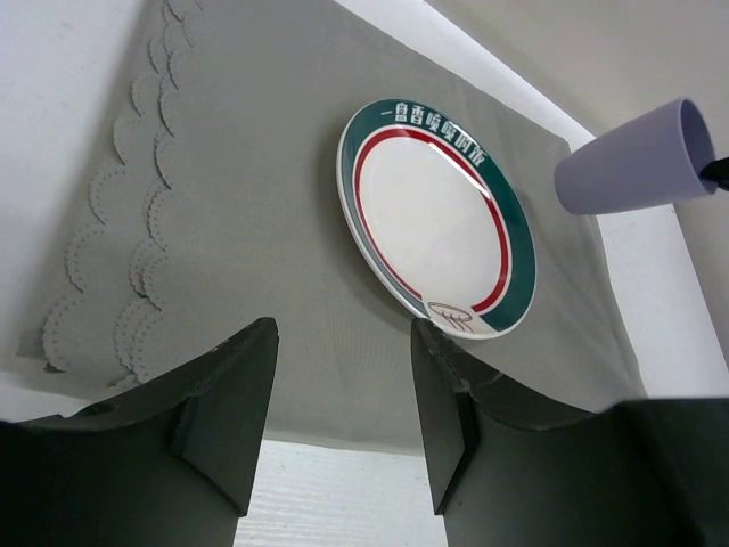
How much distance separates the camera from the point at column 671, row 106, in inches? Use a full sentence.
Relative to the camera, the point at column 671, row 106 sits at a depth of 13.7 inches.
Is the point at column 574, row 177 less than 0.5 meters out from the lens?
yes
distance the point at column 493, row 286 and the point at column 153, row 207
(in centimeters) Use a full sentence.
The distance from the point at column 493, row 286 to the point at column 153, row 207 is 25.4 centimeters.
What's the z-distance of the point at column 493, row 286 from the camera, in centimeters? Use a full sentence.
The estimated depth of the point at column 493, row 286 from the camera is 35.9 centimeters.
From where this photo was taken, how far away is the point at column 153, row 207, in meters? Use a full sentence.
The distance from the camera to the point at column 153, row 207 is 0.221 meters.
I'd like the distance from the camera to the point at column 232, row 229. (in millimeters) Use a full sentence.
Relative to the camera, the point at column 232, row 229 sits at a depth of 247 millimeters.
